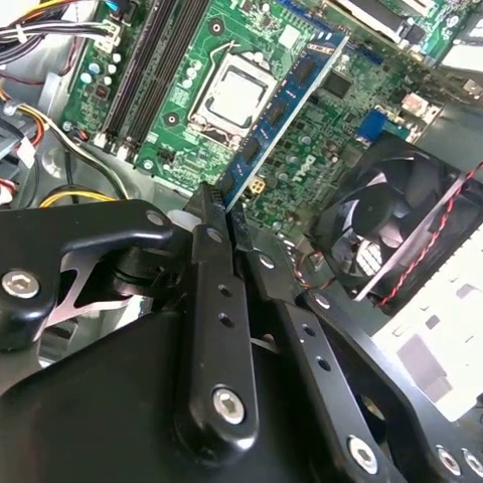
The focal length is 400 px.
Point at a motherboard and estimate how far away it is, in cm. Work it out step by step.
Location: (204, 90)
Edge pixels: (62, 117), (433, 117)
Span in the image = 433 - 62 = 371 px
Physical span ~ 28.4 cm
Distance = focal length * physical span / span in the image = 400 * 28.4 / 371 = 30.6 cm
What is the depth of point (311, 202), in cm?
36.3
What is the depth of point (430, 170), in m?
0.225
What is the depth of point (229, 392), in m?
0.068
